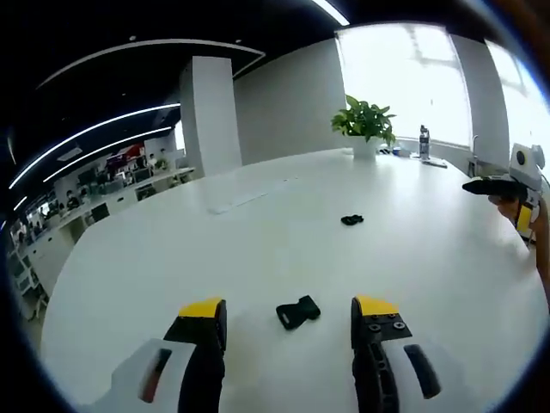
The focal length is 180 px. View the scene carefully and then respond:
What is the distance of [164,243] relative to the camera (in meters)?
0.254

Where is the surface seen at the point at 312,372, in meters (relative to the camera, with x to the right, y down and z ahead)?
(0.018, 0.095, 0.080)

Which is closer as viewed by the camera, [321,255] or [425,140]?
[321,255]

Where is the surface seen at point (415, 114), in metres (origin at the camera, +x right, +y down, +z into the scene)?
(1.620, -1.250, 1.536)

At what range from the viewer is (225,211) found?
1.162ft

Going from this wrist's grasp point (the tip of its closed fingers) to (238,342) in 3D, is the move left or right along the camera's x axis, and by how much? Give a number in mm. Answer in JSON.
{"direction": "left", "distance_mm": 30}

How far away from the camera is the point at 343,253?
7.50 inches

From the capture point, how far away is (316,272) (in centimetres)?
16.9

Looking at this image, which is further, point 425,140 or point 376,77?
point 376,77

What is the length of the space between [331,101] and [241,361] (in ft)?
8.989

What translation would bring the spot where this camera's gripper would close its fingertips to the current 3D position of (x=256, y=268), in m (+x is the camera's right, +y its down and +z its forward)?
(-0.026, 0.004, 0.060)

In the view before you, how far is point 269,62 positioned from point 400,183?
10.992 ft

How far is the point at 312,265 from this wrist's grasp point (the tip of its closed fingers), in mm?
64

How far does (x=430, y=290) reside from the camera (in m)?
0.115

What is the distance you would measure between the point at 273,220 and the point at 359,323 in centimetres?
22.4

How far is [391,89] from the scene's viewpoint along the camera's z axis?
5.200ft

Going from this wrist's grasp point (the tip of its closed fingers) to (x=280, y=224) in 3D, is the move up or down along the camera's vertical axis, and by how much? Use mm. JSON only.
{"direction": "up", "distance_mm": 40}

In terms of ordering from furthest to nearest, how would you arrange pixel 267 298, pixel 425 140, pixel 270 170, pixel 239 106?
pixel 239 106 → pixel 425 140 → pixel 270 170 → pixel 267 298

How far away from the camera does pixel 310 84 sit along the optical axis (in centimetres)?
217.2

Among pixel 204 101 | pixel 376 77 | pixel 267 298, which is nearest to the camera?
pixel 267 298

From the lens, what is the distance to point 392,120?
178.6 cm

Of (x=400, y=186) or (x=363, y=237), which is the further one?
(x=400, y=186)

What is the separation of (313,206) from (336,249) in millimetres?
135

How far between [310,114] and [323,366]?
285.7 cm

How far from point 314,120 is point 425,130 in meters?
1.824

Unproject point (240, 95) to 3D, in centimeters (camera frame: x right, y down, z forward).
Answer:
(-89.3, -248.8, 308.9)

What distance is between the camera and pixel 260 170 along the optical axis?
0.759 metres
